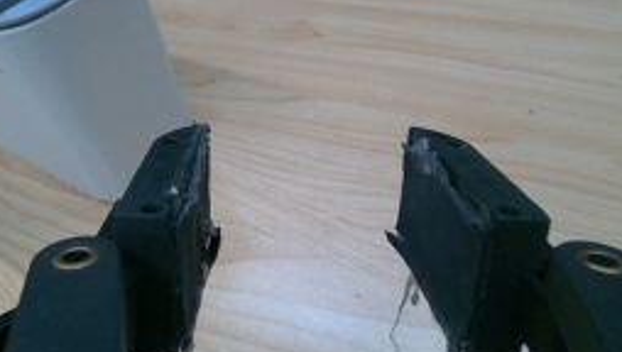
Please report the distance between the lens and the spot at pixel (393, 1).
0.368 meters
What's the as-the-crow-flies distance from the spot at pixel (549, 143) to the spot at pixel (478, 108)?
0.039 meters
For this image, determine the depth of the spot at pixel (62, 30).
0.199 meters
